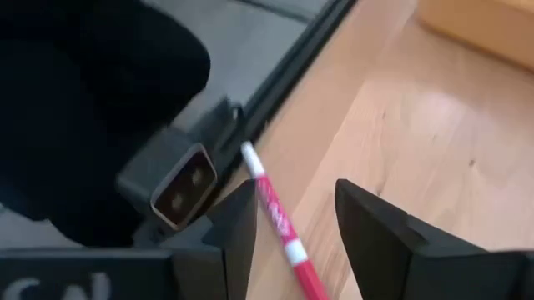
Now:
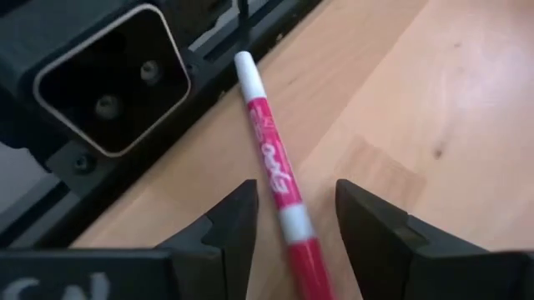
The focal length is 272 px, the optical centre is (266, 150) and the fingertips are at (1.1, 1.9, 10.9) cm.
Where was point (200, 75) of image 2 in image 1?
[219, 165]
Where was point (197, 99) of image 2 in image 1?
[219, 182]
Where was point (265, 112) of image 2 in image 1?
[268, 184]
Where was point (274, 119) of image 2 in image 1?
[273, 187]
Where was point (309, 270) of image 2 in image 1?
[307, 280]
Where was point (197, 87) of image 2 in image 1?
[218, 175]
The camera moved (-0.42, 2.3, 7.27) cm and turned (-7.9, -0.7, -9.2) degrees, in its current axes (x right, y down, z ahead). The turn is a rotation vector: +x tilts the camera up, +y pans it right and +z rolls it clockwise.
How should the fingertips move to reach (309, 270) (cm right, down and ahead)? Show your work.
Match in image 1: (307, 280)
Lens distortion: too large to triangulate
Depth by eye ≈ 9.5 cm
Right of the camera = (x - centre x) × depth / focal length = (309 - 266) × 9.5 / 272 = 1.5 cm
Down from the camera = (y - centre y) × depth / focal length = (270 - 150) × 9.5 / 272 = 4.2 cm
From the fingertips = (right, down, depth) - fingertips = (1.5, 4.2, 9.5) - (1.1, 1.9, 10.9) = (0.4, 2.3, -1.4) cm
Between the fingers? maybe
